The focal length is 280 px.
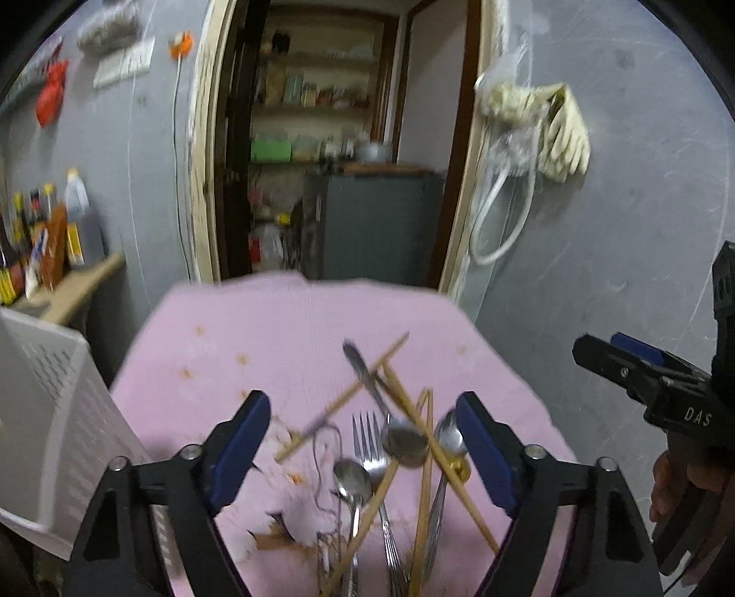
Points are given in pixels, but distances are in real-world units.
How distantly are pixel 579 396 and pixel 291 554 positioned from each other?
67.8 cm

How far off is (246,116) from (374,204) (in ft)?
2.932

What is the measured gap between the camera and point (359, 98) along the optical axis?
146.1 centimetres

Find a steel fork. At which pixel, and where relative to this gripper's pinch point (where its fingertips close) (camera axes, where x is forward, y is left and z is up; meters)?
[368,441], offset (0.102, -0.004, -0.072)

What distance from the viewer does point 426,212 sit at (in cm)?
108.7

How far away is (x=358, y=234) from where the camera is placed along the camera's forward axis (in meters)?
1.043

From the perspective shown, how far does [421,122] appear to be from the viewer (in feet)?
3.859

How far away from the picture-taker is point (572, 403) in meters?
0.534

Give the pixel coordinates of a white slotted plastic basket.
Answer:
(51, 413)

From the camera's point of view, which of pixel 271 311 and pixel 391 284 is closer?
pixel 271 311

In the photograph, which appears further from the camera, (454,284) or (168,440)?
(454,284)

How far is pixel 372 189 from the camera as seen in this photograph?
96.6cm

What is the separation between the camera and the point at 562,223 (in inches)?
21.11

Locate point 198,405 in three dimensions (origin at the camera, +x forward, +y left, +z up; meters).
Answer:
(0.229, 0.158, -0.082)

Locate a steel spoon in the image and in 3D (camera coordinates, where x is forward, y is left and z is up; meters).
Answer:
[352,480], at (0.198, 0.009, -0.127)

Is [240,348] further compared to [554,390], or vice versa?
[554,390]

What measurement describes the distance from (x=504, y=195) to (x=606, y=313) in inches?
16.85

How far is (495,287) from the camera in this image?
81.2 centimetres

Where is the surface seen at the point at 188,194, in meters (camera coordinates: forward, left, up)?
(0.505, 0.397, 0.286)

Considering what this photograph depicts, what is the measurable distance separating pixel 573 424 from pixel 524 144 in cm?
67.8

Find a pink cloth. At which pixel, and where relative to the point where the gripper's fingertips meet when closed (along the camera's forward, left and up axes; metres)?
(276,331), offset (0.198, 0.104, 0.021)
